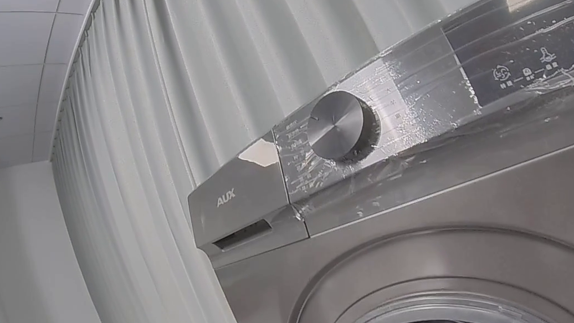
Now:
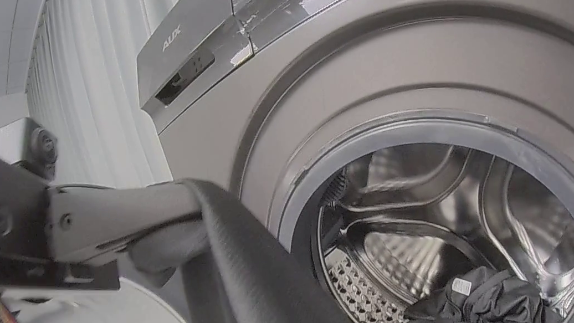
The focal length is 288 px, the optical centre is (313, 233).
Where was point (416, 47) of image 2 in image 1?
[446, 251]
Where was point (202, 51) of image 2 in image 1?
[259, 220]
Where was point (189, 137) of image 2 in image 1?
[247, 281]
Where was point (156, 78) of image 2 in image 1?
[212, 228]
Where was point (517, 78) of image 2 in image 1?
[523, 276]
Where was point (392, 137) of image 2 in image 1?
[425, 314]
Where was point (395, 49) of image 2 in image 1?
[428, 249]
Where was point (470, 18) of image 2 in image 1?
[489, 233]
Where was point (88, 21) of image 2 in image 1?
[114, 105]
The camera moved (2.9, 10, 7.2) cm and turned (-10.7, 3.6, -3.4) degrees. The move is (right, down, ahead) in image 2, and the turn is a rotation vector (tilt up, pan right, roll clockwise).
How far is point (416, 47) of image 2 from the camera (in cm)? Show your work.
Same point in image 1: (446, 251)
Lens distortion: too large to triangulate
Estimated depth ≈ 16.5 cm
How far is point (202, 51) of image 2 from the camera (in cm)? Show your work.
Same point in image 1: (259, 220)
Lens distortion: too large to triangulate
Estimated depth ≈ 24.3 cm
